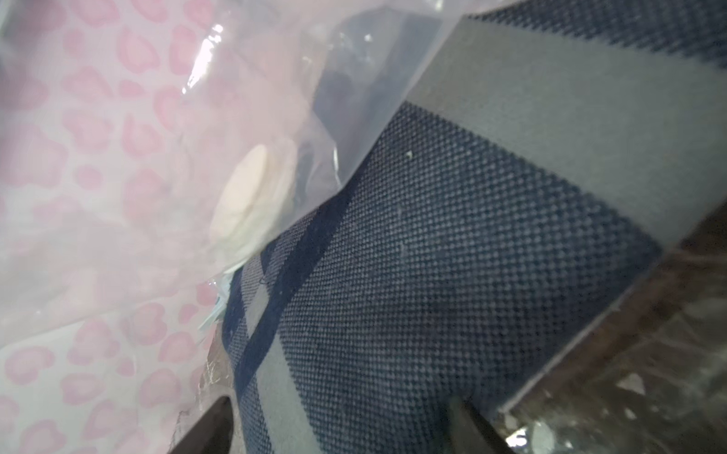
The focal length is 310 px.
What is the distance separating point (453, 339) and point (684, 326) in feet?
0.256

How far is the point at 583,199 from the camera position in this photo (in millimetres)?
80

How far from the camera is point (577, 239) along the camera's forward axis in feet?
0.261

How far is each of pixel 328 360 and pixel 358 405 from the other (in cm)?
2.0

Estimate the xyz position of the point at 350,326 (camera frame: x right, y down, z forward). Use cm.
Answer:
(-0.6, 3.6, 11.8)

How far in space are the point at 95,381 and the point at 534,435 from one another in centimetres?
65.4

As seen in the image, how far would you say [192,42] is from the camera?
0.528 metres

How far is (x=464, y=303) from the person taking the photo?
0.093 metres

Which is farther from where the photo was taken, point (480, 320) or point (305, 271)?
point (305, 271)

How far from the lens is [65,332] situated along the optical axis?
1.483ft

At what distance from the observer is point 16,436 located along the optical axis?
0.423 meters

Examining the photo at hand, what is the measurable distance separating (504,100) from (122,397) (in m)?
0.697

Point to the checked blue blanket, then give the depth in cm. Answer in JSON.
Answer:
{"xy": [448, 249], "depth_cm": 9.8}

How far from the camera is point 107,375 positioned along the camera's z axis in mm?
486

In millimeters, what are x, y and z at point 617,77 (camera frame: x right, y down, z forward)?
(60, -33, 81)

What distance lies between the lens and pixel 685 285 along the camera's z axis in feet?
0.363

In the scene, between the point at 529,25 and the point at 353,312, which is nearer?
the point at 529,25

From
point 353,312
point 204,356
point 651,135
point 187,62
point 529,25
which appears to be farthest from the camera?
point 204,356
